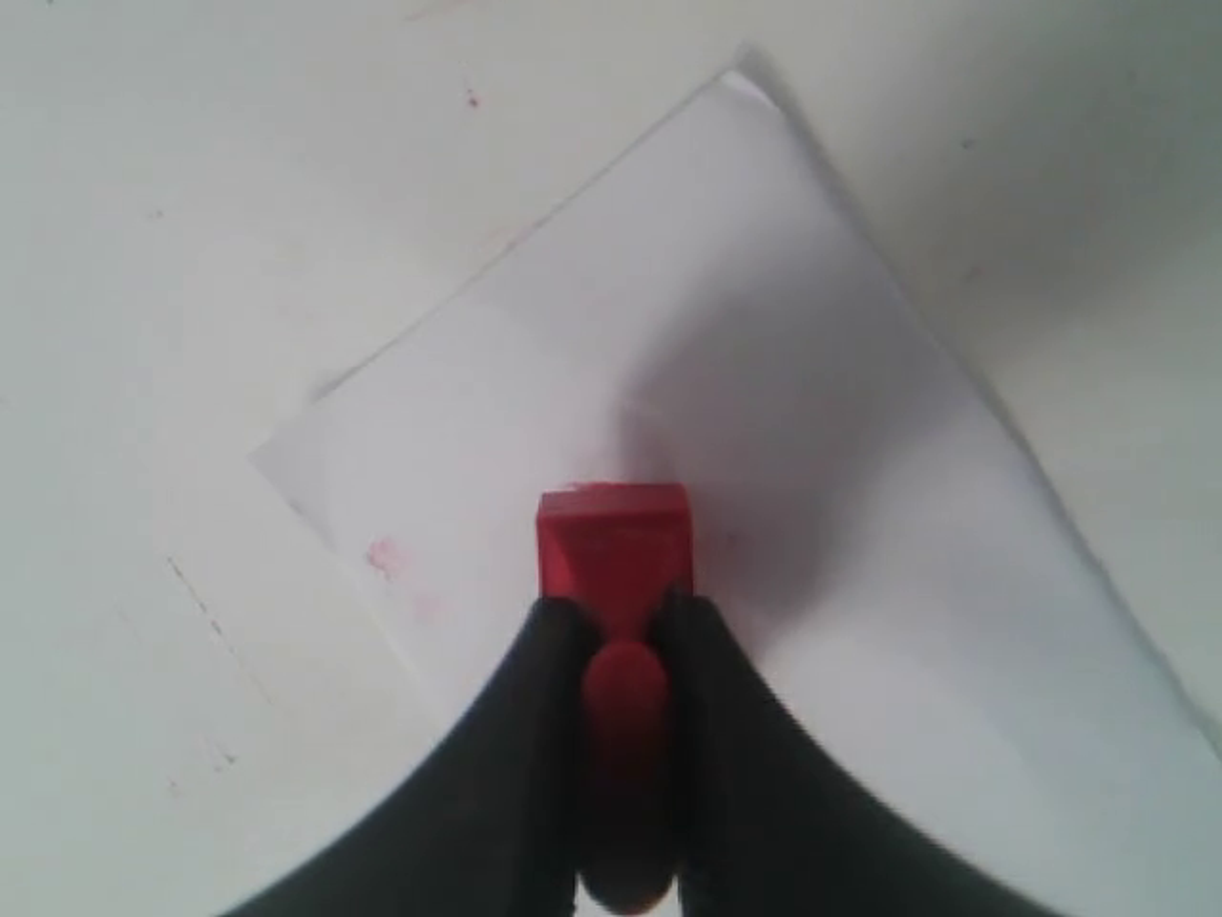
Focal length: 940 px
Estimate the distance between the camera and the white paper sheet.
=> about 138 millimeters
